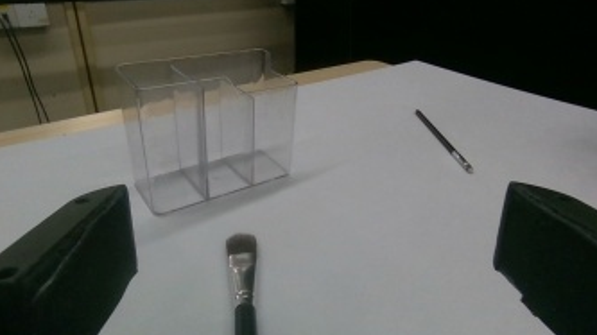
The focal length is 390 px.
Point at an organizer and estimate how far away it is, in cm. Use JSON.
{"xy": [208, 104], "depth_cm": 27.2}
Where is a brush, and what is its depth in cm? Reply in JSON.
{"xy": [241, 244], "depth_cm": 26.5}
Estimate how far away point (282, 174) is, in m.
0.347
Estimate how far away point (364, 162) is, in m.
0.381
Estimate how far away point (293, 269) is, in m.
0.253
